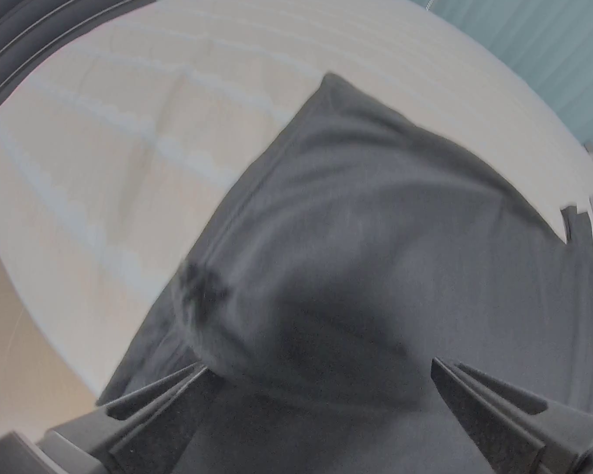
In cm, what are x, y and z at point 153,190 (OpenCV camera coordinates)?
(-9.1, -3.0, 13.3)

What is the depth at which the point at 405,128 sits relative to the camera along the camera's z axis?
0.557ft

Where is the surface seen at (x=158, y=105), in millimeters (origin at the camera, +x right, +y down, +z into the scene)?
(-115, -107, 160)

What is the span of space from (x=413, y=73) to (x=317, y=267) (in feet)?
1.03

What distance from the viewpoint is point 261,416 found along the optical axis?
0.09 metres

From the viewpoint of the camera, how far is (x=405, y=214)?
145 mm

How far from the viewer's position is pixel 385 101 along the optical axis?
20.6 centimetres

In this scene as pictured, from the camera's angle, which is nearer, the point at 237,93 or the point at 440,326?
the point at 440,326

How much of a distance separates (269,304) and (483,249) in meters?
0.17

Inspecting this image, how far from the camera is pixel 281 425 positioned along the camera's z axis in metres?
0.09

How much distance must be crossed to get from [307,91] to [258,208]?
0.438 ft

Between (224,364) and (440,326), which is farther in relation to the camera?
(440,326)

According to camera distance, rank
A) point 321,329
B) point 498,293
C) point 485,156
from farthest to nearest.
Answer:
point 485,156
point 498,293
point 321,329

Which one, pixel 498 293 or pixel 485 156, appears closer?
pixel 498 293

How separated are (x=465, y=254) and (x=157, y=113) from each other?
0.26m

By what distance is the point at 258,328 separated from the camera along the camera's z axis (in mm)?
106

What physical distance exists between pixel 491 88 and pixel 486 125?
0.784 ft

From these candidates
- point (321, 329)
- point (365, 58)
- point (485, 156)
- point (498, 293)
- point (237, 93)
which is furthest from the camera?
point (365, 58)

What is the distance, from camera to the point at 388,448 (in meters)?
0.09

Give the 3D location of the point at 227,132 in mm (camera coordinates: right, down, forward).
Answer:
(-51, -76, 158)

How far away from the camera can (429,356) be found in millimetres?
109

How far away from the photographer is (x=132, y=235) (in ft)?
0.40

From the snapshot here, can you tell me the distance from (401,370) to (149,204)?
6.99 inches
